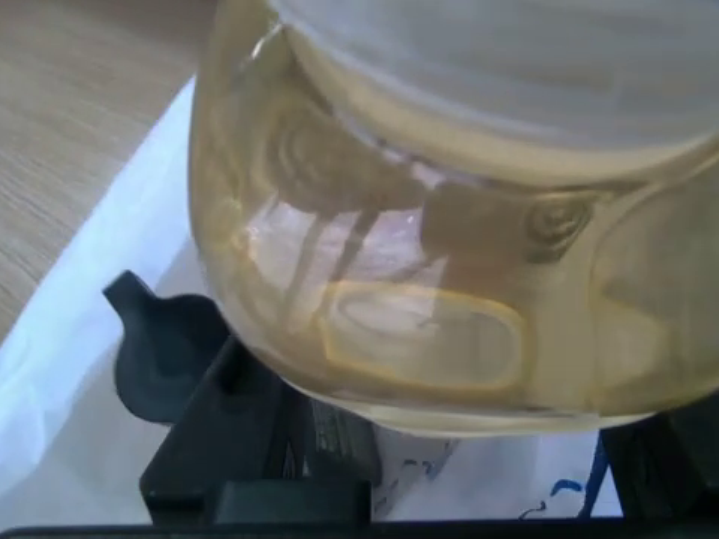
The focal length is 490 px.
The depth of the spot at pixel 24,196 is 36 centimeters.
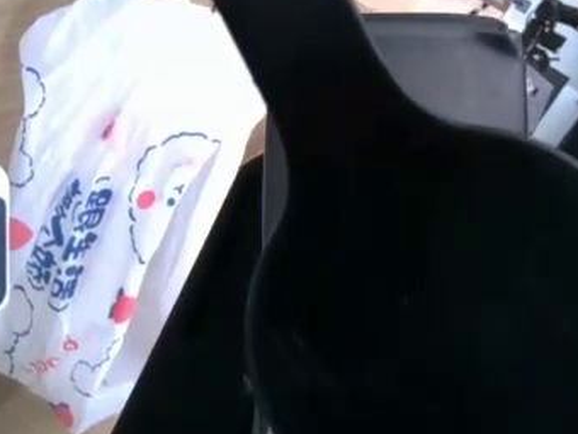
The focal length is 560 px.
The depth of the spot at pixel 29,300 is 42 centimeters.
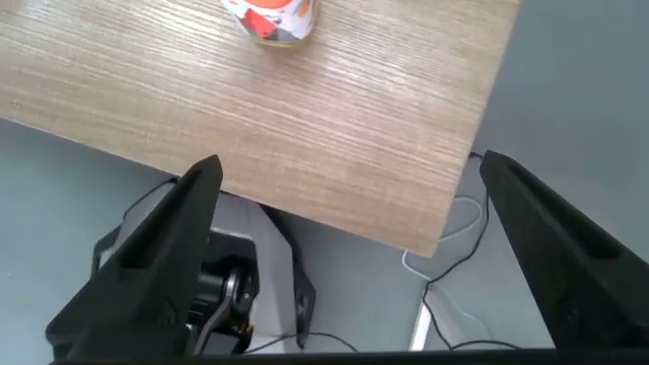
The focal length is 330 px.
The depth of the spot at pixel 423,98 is 28 centimeters.
